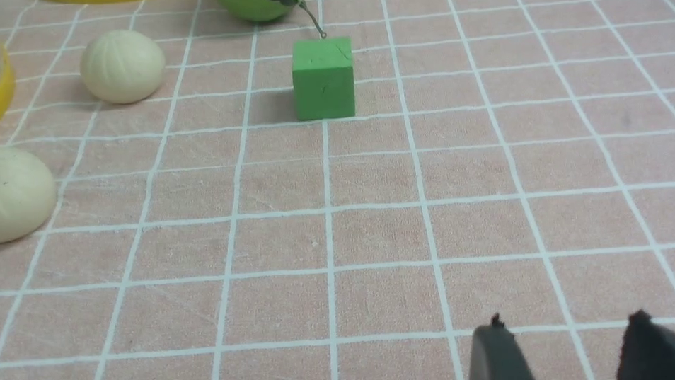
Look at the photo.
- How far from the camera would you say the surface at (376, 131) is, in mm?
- 363 millimeters or so.
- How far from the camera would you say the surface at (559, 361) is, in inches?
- Somewhere near 9.7 inches.
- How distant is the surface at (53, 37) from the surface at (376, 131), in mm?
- Straight line: 273 millimeters.
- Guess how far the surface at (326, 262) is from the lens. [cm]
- Around 29.1 centimeters.
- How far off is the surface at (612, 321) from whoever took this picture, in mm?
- Depth: 257 millimeters.
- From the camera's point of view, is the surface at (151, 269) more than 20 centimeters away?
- Yes.
